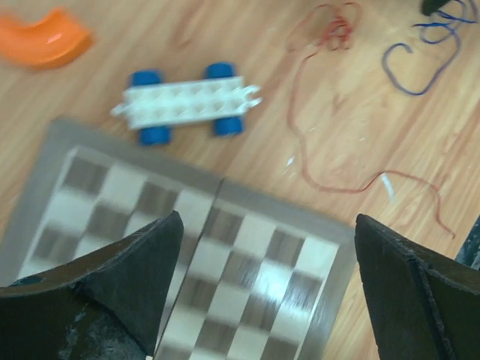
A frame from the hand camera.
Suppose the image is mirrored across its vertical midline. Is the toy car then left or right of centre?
right
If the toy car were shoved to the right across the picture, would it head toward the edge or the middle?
the middle
